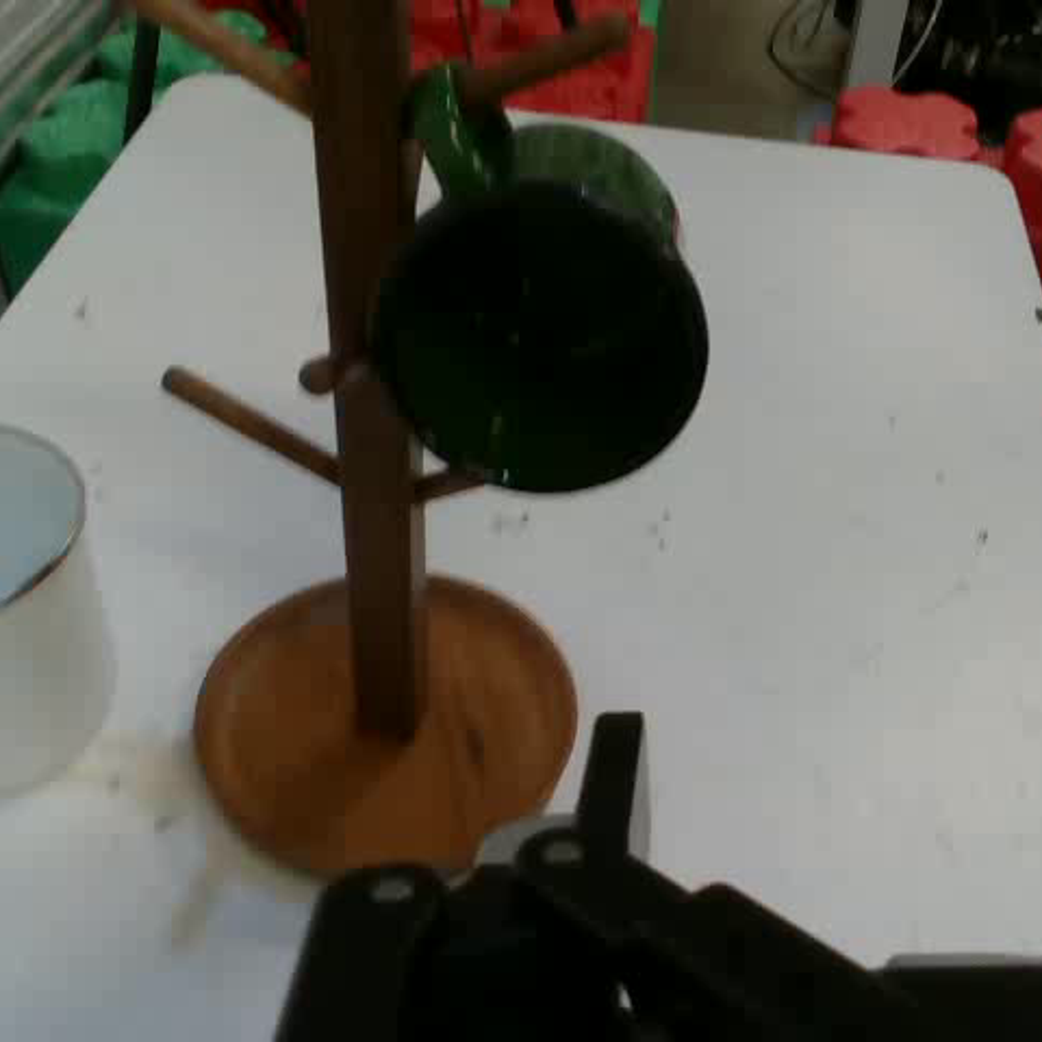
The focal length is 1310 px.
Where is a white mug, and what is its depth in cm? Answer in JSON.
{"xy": [53, 630], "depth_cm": 45.4}
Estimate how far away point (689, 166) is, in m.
0.919
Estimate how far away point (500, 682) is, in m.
0.525
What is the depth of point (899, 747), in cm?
54.8
